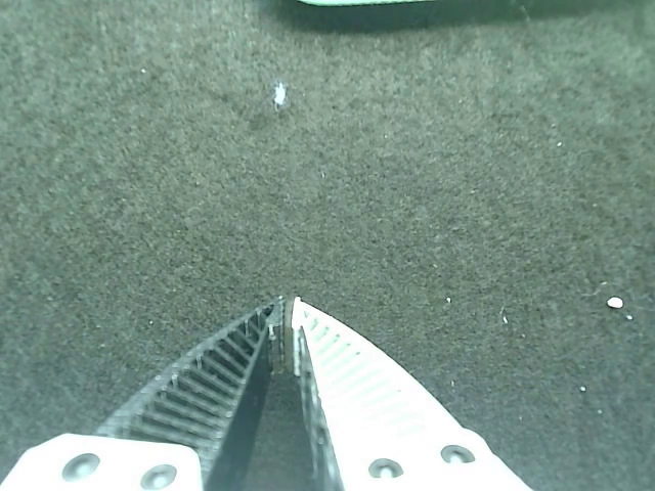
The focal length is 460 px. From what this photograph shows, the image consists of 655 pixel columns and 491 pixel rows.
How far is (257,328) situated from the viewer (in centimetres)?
11.5

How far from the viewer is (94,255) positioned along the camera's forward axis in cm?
13.3

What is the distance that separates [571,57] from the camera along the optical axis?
5.24 inches

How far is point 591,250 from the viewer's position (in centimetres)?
12.9

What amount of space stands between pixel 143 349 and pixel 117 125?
0.065m

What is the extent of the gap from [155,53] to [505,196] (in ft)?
0.357

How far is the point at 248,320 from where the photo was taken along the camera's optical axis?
0.380ft

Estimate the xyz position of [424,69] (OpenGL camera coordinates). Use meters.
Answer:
(0.030, 0.048, -0.132)

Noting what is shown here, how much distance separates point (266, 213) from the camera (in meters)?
0.132

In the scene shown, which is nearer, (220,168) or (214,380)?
(214,380)

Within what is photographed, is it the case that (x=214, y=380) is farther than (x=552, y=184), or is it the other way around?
(x=552, y=184)

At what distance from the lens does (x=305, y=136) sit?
13.2 cm

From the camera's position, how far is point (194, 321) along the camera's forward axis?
0.131 metres

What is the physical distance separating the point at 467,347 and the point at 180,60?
116 millimetres

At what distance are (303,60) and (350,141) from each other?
0.028 m

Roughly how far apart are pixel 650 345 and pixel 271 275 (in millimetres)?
107

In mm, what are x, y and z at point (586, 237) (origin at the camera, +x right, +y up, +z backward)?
(75, 0, -129)

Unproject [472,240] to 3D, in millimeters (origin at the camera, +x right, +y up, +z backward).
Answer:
(43, -1, -130)

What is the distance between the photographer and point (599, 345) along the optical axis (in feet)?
0.424
